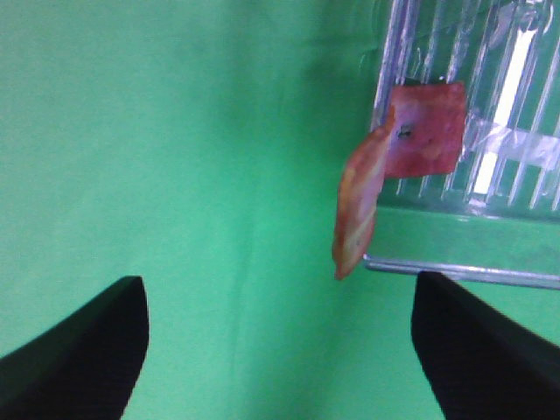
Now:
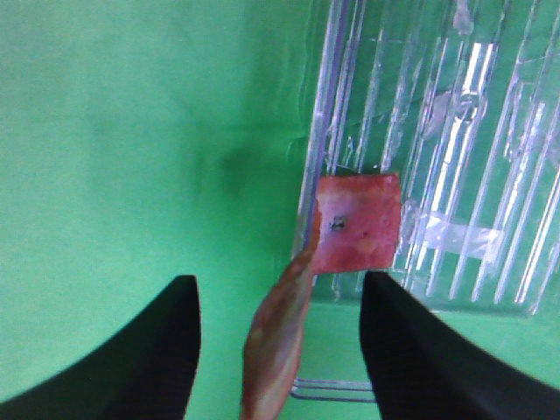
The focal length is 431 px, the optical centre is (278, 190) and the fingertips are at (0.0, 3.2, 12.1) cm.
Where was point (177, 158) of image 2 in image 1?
[263, 71]
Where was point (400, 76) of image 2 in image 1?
out of view
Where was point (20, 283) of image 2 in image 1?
[130, 185]
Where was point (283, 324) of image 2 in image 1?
[367, 180]
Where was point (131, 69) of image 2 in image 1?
out of view
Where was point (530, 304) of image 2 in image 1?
out of view
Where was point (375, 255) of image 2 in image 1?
[439, 161]
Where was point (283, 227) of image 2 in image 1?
[353, 137]
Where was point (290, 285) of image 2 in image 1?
[374, 145]
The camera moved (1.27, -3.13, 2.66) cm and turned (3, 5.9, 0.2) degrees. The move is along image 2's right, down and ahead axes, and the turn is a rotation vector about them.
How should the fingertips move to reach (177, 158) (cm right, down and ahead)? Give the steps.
Match in image 1: (263, 71)
Lens distortion: small
With the camera's turn undone = (263, 71) rotated by (-3, -5.9, -0.2) degrees = (218, 94)
Disparity in y = 94 − 158 = -64 px
Pixels from centre = 94 − 190 = -96 px
Depth = (focal length × move down − pixels from centre × move ahead) ÷ disparity = (431 × (-3.13) − (-96) × 2.66) ÷ (-64) = (-1349.03 − (-255.36)) ÷ (-64) = -1093.67 ÷ (-64) = 17.1 cm
Right of the camera = (x − centre x) × depth ÷ focal length = (177 − 278) × 17.1 ÷ 431 = -4.0 cm
Down from the camera = (y − centre y) × depth ÷ focal length = (158 − 190) × 17.1 ÷ 431 = -1.3 cm
Offset = (right, down, depth) − fingertips = (-4.0, -1.3, 17.1) − (0.0, 3.2, 12.1) = (-4.0, -4.5, 5.0) cm
Between the fingers? no
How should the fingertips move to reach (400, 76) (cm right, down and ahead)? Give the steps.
Match in image 1: out of view, so can't triangulate
Depth ≈ 16.9 cm
Right of the camera = (x − centre x) × depth ÷ focal length = (400 − 278) × 16.9 ÷ 431 = 4.8 cm
Down from the camera = (y − centre y) × depth ÷ focal length = (76 − 190) × 16.9 ÷ 431 = -4.5 cm
Offset = (right, down, depth) − fingertips = (4.8, -4.5, 16.9) − (0.0, 3.2, 12.1) = (4.8, -7.7, 4.8) cm
Between the fingers? no
